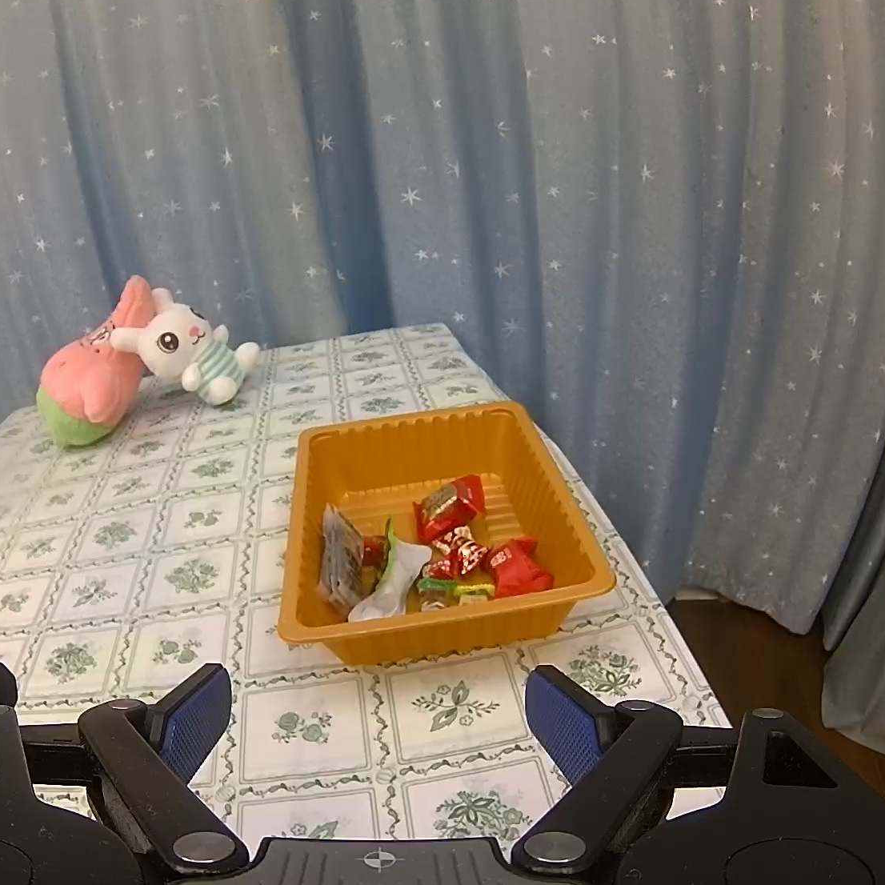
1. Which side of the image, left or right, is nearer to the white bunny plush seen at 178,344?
Left.
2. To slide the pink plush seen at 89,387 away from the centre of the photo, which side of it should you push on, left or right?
Right.
